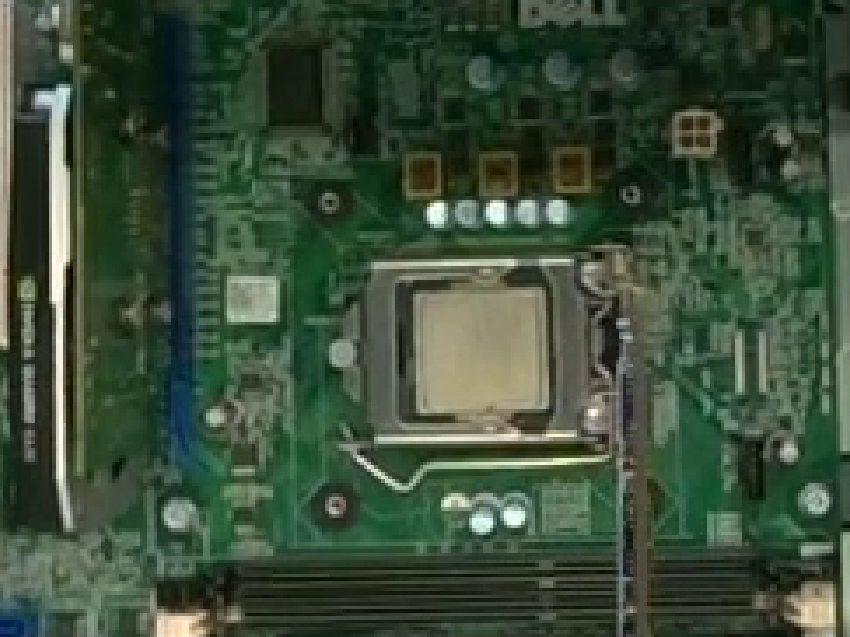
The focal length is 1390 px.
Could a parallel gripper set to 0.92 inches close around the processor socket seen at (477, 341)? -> no
